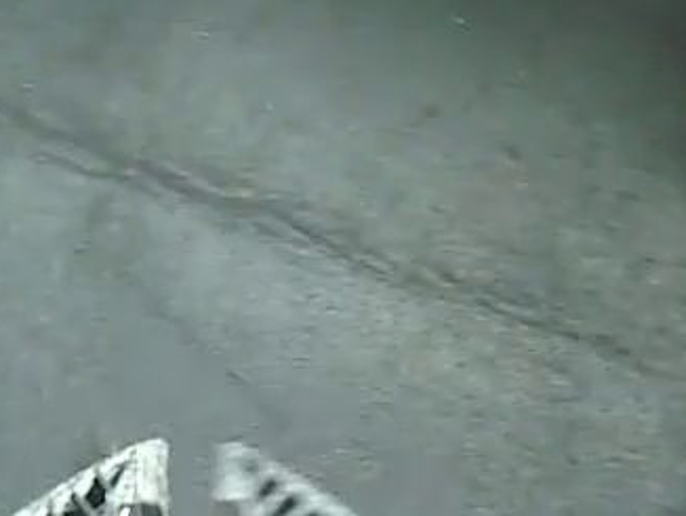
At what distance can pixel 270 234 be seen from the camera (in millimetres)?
264

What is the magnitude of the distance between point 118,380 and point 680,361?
153mm

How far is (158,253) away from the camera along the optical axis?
0.838 ft

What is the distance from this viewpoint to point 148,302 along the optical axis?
249 millimetres

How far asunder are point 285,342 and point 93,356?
50 mm

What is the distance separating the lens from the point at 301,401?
0.810 ft

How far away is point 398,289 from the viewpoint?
0.868ft

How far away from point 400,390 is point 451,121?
0.084 meters

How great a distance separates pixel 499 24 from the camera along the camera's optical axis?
0.304 m

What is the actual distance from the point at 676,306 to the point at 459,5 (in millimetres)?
110

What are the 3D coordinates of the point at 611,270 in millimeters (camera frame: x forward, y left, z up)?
(280, -75, -4)

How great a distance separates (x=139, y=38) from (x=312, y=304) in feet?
0.309

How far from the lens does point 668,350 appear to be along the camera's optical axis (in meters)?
0.273

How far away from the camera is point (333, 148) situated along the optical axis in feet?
0.911

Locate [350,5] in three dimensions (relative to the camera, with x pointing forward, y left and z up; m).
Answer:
(0.296, -0.002, 0.075)

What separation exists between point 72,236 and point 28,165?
0.081 feet

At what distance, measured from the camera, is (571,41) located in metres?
0.307

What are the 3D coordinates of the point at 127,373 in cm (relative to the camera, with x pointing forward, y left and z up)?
(24.1, 5.5, -3.0)
